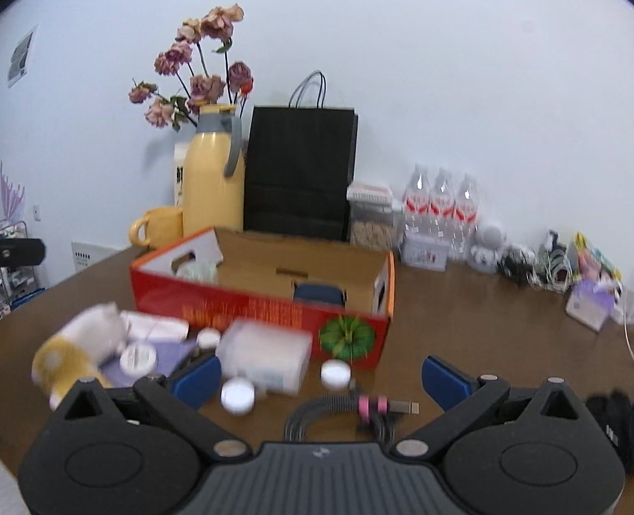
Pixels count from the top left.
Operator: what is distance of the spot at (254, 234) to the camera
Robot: approximately 542 mm
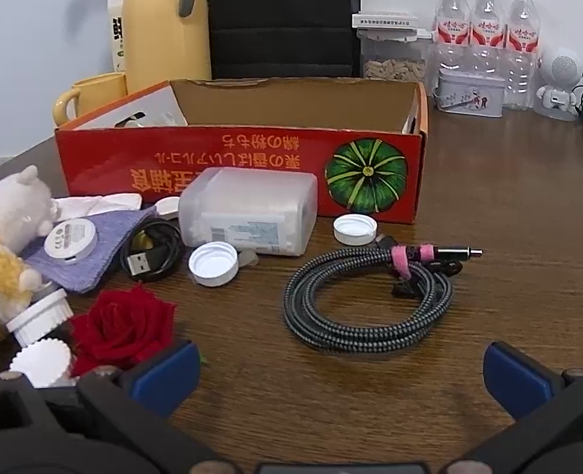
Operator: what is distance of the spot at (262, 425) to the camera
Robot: approximately 173 mm
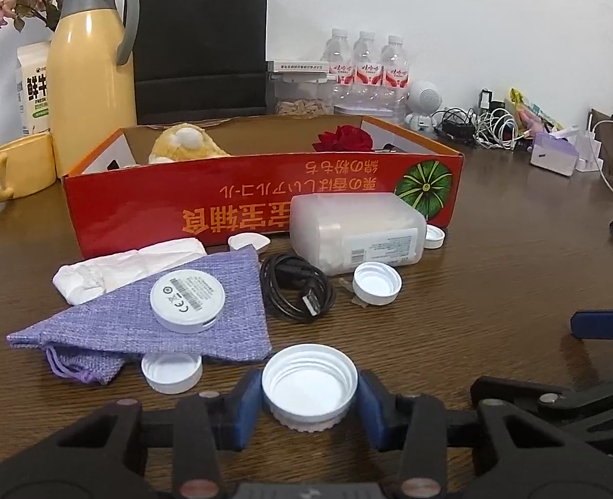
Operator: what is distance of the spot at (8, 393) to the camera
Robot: approximately 145 mm
